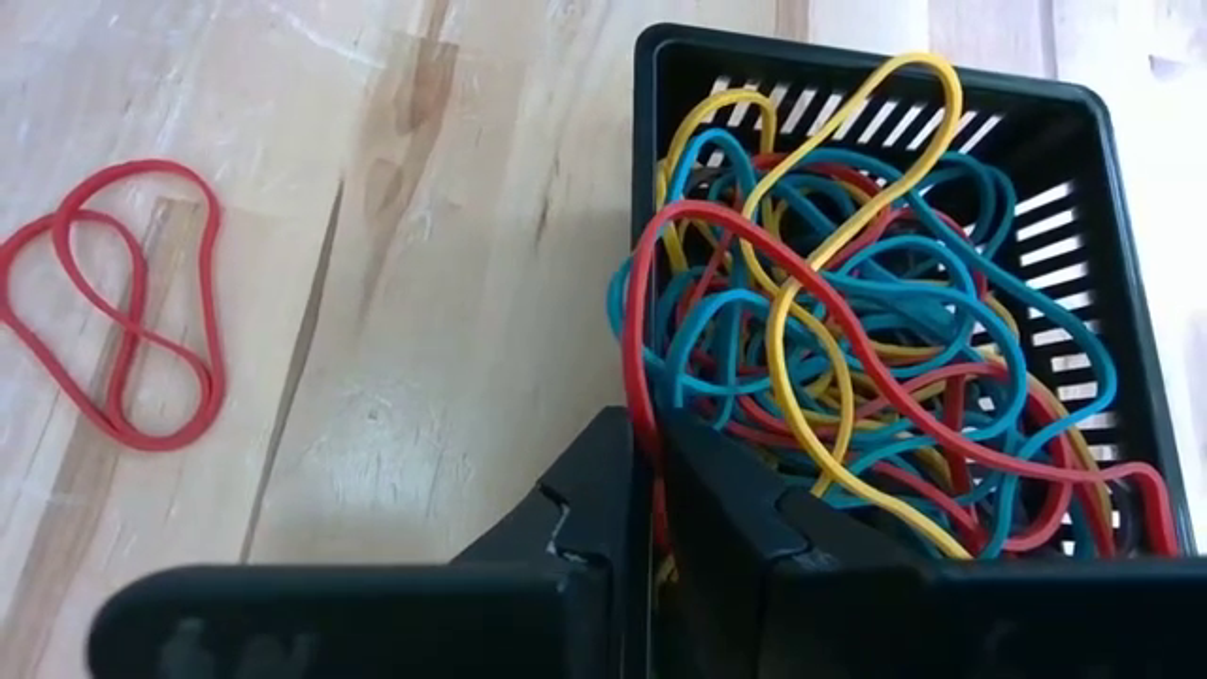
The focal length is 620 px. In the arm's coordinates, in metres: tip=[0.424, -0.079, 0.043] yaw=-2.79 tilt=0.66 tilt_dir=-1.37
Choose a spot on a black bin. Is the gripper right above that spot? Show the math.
Black bin: at (1038, 121)
Where the gripper would land: (619, 465)
Gap right in the picture ≈ 0.096 m
Gap up in the picture ≈ 0.079 m
Picture right, in the arm's axes = (cos(yaw), sin(yaw)) = (cos(-2.79), sin(-2.79)) = (-0.939, -0.344)
Picture up, in the arm's axes = (-sin(yaw), cos(yaw)) = (0.344, -0.939)
Move = gap right × picture right + gap up × picture up = 0.096 × (-0.939, -0.344) + 0.079 × (0.344, -0.939) = (-0.063, -0.107) m
Goal = tip + move = (0.424, -0.079) + (-0.063, -0.107) = (0.361, -0.186) m
Length of the move = √((-0.063)² + (-0.107)²) = 0.124 m
Lined up (within 0.02 m)? 0.124 ≥ 0.02, so no
